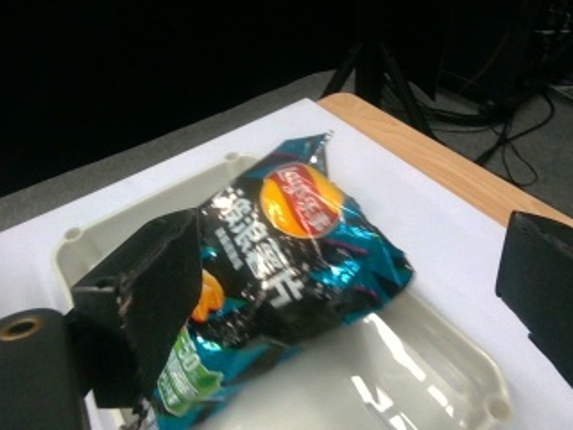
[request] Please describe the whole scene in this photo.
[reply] A shiny black and blue snack bag with a red and yellow logo rests in a pale plastic tray on a white surface with a wooden edge. Dark gripper fingers reach in from the left and right sides. Behind the table are a grey floor, some black cables and a dark background.
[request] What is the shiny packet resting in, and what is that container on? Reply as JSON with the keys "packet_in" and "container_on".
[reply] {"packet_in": "pale plastic tray", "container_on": "white tabletop"}
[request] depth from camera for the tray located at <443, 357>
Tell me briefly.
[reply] Estimated at 27.0 centimetres.
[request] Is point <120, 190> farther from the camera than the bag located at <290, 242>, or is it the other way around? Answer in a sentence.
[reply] The more distant is point <120, 190>.
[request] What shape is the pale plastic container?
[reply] It is roughly rectangular with rounded corners.
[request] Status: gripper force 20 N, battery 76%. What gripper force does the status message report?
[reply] The reported gripper force is 20 N.
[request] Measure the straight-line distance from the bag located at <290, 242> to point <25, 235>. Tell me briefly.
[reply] 30.7 centimetres
